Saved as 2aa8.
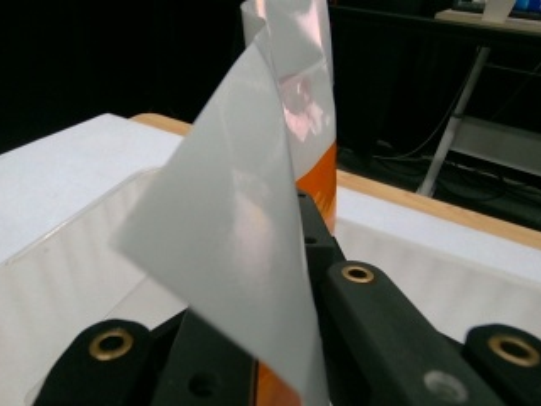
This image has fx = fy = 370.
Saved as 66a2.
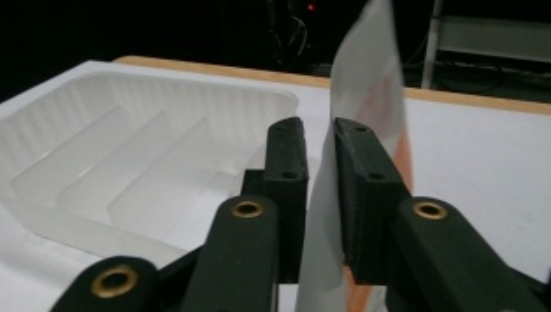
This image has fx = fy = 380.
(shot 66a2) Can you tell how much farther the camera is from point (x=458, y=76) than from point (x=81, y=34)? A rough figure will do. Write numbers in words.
Sixty centimetres.
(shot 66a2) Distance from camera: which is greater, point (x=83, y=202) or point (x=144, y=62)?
Point (x=144, y=62).
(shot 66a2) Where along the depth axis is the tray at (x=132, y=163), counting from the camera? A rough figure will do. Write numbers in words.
Thirty-three centimetres.
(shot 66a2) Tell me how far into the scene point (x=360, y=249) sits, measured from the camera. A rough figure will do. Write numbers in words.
Eight centimetres.
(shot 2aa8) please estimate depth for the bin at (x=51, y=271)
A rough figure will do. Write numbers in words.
Seventeen centimetres.
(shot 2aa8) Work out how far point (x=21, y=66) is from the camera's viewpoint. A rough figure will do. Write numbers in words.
Ninety-six centimetres.
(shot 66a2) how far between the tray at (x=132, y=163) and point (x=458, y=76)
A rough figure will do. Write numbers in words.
One hundred ninety-nine centimetres.
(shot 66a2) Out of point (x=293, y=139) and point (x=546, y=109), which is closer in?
Point (x=293, y=139).
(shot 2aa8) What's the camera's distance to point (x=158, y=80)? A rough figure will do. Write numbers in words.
One hundred thirty-nine centimetres.
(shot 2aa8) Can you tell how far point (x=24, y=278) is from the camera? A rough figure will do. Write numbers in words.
Fifteen centimetres.
